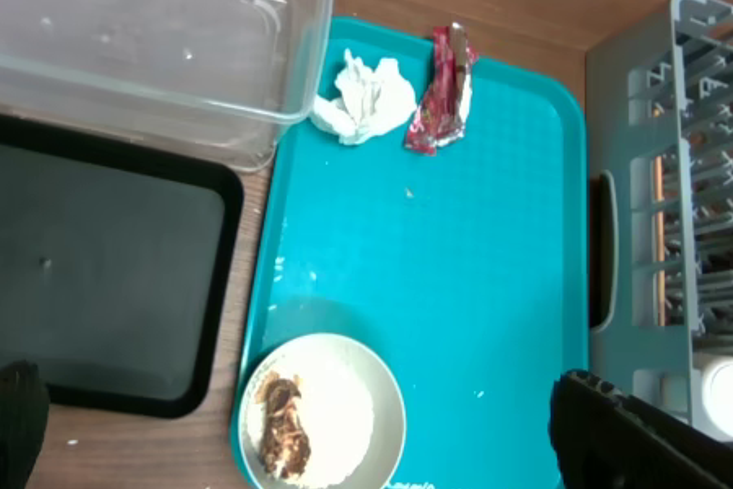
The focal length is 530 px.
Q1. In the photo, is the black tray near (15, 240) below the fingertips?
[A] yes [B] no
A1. B

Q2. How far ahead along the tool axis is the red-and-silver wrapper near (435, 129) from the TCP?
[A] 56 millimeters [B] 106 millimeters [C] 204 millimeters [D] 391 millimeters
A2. D

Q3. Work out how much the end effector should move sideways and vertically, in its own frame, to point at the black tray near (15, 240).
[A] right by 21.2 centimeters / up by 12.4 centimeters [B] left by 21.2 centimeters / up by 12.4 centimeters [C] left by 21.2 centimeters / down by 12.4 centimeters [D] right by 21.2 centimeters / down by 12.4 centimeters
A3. C

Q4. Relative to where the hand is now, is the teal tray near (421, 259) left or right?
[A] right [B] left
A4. A

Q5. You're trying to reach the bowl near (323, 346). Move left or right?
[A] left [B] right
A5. B

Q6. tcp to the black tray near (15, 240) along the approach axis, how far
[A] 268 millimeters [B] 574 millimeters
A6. A

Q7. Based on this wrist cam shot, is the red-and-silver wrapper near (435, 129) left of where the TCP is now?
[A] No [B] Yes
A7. A

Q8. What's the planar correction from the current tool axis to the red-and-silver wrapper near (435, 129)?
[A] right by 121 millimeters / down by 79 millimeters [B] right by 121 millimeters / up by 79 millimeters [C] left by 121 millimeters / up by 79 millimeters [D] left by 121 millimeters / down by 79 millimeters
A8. A

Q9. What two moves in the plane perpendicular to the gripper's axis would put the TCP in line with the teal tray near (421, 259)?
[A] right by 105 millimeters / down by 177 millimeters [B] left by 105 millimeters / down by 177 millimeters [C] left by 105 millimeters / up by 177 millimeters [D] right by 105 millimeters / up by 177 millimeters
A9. A

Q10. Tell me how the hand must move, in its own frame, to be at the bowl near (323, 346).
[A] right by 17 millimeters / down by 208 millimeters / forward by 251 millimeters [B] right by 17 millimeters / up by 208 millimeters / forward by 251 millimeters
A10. A

